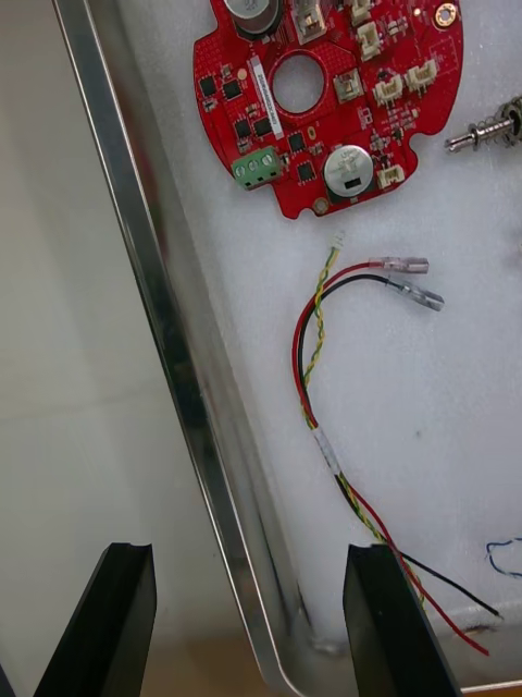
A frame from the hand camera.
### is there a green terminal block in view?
Yes, there is.

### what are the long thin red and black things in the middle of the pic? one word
Wires

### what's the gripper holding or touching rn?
It isn't holding anything; the jaws are open.

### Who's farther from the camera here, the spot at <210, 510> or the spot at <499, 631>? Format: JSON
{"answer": "spot at <499, 631>"}

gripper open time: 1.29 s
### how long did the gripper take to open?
1.29 s

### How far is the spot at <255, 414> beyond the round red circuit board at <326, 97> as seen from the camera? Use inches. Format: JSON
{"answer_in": 1.5}

